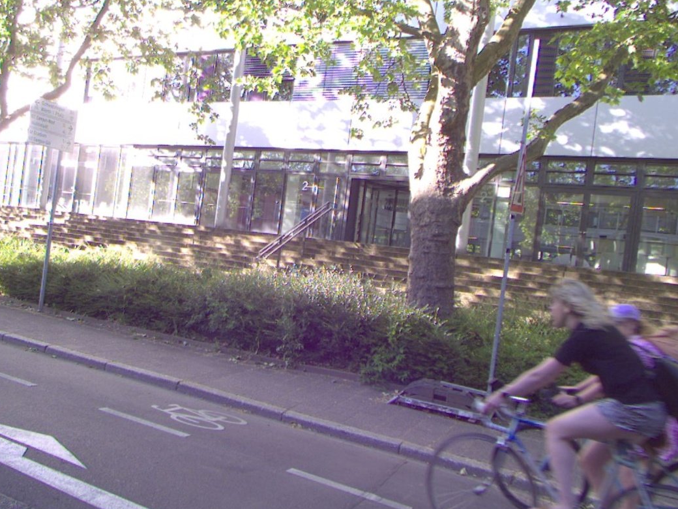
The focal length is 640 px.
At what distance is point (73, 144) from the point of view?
1082cm

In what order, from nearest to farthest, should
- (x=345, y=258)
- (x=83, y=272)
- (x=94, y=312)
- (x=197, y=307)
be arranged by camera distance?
1. (x=197, y=307)
2. (x=94, y=312)
3. (x=83, y=272)
4. (x=345, y=258)

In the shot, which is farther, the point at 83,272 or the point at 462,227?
the point at 83,272

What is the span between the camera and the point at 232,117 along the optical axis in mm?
20173

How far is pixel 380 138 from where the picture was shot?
22384 mm

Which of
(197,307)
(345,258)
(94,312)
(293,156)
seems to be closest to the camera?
(197,307)

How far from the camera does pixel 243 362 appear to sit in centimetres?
889

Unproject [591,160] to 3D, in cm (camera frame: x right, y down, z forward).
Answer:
(722, -261, 2017)

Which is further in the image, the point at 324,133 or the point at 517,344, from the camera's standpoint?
the point at 324,133

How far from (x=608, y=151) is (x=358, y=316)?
13.7 metres

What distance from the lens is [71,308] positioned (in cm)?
1076

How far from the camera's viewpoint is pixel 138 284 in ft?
35.0

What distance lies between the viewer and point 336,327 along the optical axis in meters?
8.74

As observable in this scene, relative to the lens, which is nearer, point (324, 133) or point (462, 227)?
point (462, 227)

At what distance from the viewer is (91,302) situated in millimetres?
10474

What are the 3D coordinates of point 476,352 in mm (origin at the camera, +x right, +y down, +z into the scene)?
(1725, 1212, 8622)

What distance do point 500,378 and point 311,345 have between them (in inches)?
103

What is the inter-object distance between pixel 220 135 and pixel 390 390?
60.5 ft

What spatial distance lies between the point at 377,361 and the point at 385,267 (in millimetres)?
8429

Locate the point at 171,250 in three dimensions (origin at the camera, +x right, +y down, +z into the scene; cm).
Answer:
(-494, -12, 1852)

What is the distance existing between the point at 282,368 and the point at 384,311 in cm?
159

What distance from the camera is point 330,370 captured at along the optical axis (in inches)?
341

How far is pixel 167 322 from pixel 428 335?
4.06 meters
